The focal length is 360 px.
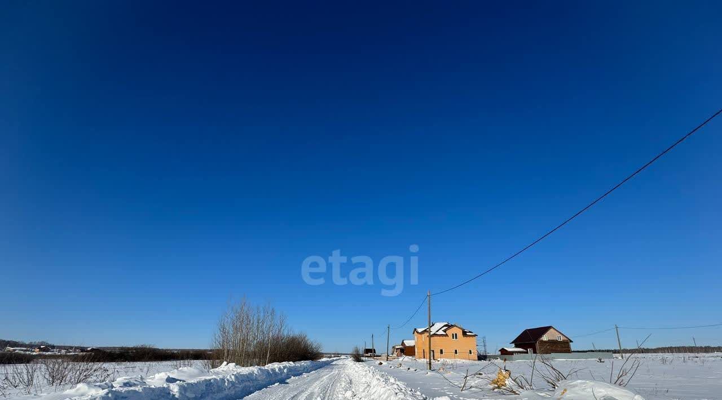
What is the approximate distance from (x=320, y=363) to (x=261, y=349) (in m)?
20.2

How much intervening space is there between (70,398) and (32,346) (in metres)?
73.7

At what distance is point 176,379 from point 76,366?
26.0 feet

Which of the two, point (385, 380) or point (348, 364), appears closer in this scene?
point (385, 380)

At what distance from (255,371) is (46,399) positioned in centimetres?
1230

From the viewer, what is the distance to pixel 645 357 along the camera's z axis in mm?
53500

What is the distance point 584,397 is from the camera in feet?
22.2

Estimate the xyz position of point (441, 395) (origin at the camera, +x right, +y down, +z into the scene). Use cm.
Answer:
(237, 575, 1060)

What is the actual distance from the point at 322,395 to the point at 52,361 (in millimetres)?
14455

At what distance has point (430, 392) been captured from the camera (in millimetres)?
11633

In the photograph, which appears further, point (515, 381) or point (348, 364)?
point (348, 364)

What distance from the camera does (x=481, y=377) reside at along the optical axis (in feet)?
44.2

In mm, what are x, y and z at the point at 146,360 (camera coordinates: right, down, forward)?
(-33446, 25162, 56281)

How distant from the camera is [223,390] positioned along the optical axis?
1265 cm

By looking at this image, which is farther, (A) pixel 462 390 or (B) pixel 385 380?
(B) pixel 385 380

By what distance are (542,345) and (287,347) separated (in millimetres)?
40760

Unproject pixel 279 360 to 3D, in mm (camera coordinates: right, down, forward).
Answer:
(-9857, 19476, 43562)

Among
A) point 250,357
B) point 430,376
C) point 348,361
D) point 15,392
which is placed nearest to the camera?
point 15,392

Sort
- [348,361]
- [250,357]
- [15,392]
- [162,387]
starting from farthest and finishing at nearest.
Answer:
[348,361]
[250,357]
[15,392]
[162,387]

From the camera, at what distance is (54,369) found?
15773 millimetres

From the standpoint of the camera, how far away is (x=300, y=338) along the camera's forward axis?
6141 cm

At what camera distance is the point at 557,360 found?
169 ft

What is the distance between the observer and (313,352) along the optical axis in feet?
238
